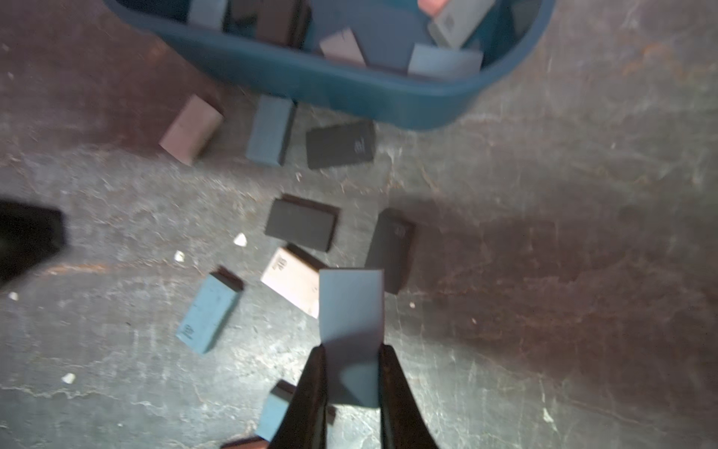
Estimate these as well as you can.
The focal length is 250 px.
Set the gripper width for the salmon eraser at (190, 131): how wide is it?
29 mm
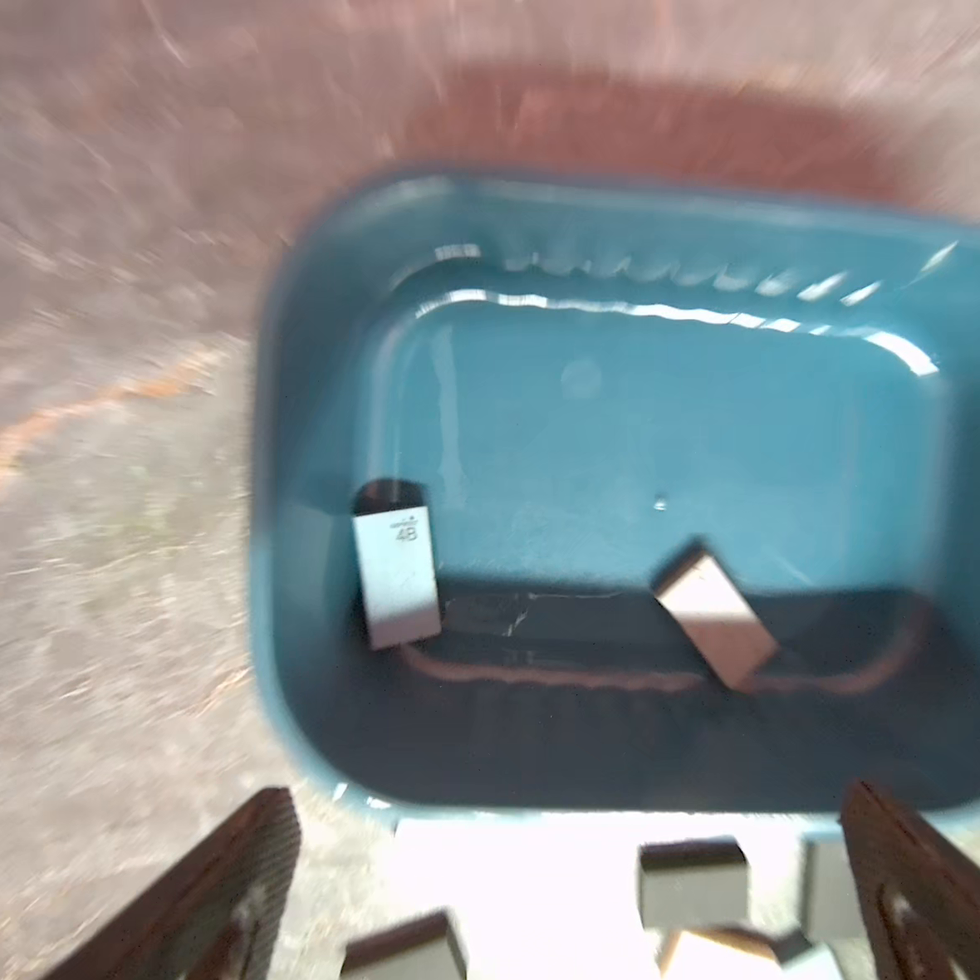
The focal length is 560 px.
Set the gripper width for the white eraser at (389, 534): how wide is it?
25 mm
